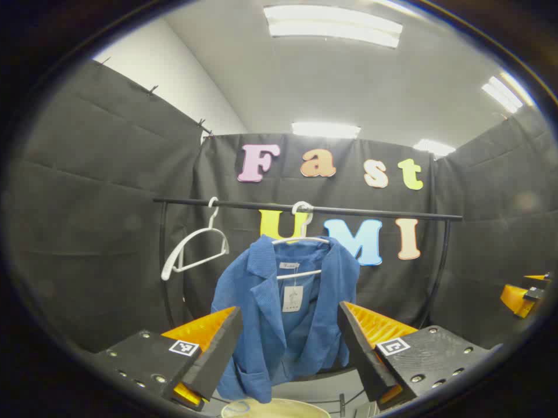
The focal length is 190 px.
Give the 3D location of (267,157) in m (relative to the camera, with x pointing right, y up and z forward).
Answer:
(-0.086, 0.430, 1.315)

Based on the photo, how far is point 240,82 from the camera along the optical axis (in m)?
2.12

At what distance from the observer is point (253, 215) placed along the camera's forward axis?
1199mm

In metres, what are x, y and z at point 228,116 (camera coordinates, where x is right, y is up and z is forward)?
(-0.794, 1.595, 2.435)

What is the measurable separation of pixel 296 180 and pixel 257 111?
8.008ft

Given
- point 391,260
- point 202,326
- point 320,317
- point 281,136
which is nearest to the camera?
point 202,326

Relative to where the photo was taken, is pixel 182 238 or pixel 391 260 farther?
pixel 182 238

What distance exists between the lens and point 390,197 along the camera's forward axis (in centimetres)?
97.8

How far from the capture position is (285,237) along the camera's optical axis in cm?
116.3

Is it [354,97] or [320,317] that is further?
[354,97]

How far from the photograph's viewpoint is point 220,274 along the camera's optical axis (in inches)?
42.89

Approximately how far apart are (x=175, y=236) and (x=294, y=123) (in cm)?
304.7

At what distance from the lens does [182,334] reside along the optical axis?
0.07m

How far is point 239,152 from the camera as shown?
1366 mm

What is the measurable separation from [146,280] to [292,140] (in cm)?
146.4

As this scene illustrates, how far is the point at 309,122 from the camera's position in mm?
3043

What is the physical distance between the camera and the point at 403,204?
930mm

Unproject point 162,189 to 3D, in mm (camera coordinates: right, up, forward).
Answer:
(-745, 143, 1009)

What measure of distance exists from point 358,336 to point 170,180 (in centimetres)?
131.0

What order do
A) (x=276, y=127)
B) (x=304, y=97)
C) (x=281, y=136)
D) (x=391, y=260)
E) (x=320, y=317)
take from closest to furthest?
(x=320, y=317)
(x=391, y=260)
(x=281, y=136)
(x=304, y=97)
(x=276, y=127)

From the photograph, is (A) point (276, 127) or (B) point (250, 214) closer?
(B) point (250, 214)

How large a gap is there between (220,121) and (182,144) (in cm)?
131.1

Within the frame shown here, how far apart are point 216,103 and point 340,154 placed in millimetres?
1991
